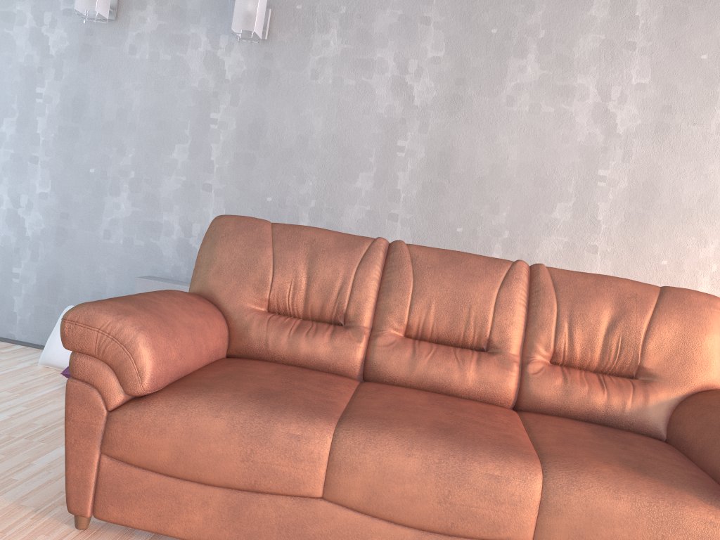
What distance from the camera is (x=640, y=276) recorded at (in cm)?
322

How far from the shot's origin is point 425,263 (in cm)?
239

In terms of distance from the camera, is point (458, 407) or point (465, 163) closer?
point (458, 407)

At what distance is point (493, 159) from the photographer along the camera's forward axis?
129 inches

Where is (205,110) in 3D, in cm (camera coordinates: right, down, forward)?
(-86, -88, 346)

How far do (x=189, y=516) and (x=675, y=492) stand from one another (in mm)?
1291

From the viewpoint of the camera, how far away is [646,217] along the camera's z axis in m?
3.20

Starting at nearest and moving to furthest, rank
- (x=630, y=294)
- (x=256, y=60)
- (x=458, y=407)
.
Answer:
(x=458, y=407) < (x=630, y=294) < (x=256, y=60)

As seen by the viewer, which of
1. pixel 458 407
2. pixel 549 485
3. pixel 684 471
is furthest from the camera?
pixel 458 407

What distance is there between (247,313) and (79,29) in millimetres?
2250

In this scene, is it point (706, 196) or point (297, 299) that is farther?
point (706, 196)

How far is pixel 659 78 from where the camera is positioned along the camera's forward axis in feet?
10.4

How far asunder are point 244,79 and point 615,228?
2136mm

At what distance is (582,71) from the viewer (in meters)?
3.21

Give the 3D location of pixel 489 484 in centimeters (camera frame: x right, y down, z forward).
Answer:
(33, 55, 160)

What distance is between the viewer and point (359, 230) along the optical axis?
338 centimetres

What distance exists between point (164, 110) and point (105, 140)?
0.39 metres

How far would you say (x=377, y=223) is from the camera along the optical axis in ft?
11.1

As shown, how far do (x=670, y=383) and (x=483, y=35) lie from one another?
6.54 ft

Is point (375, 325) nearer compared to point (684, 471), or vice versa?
point (684, 471)

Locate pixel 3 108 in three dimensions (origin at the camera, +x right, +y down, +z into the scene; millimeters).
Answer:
(-2060, -934, 3607)

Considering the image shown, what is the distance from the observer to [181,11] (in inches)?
136

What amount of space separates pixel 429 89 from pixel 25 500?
8.47 feet
